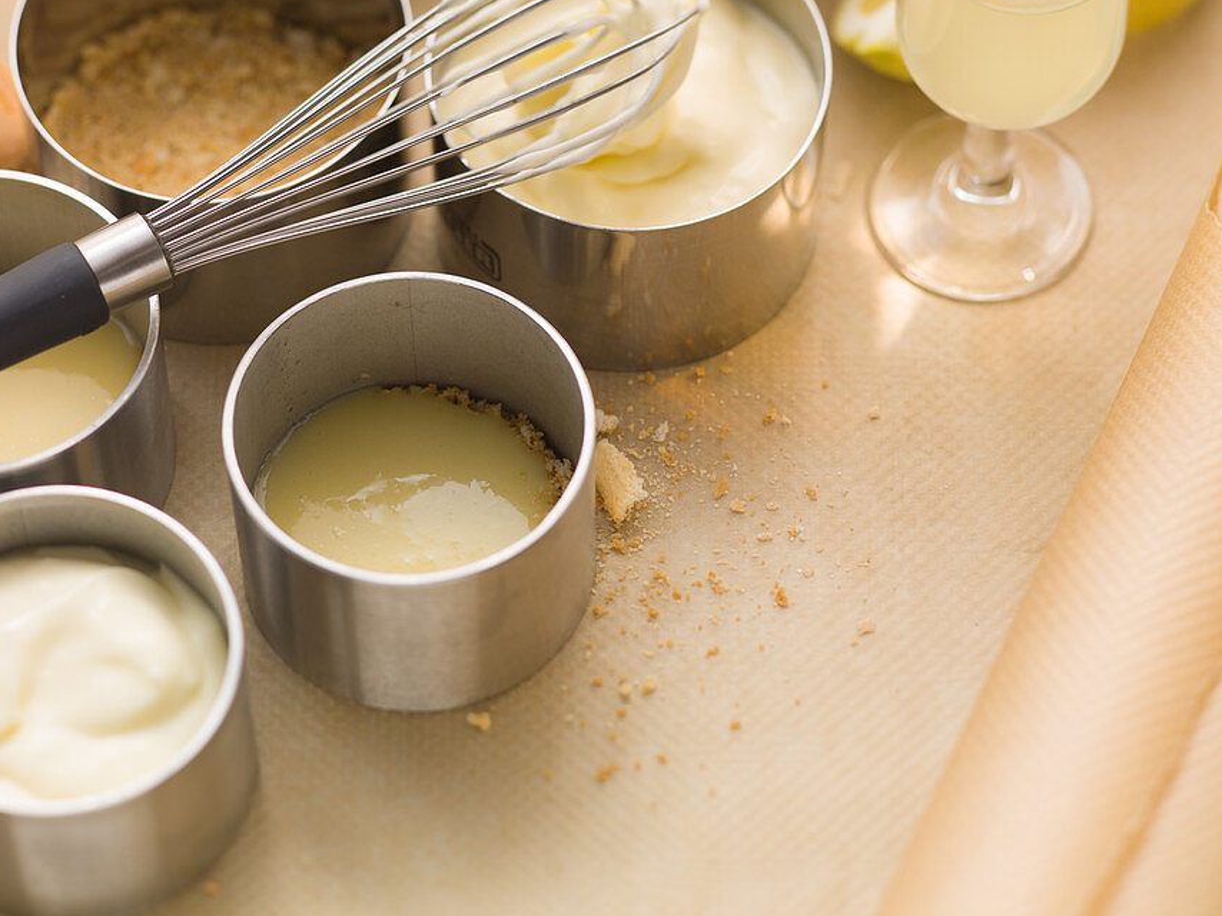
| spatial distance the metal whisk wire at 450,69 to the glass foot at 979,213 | 0.122 metres |
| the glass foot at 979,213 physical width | 0.049 metres |
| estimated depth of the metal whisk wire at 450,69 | 0.633 metres |
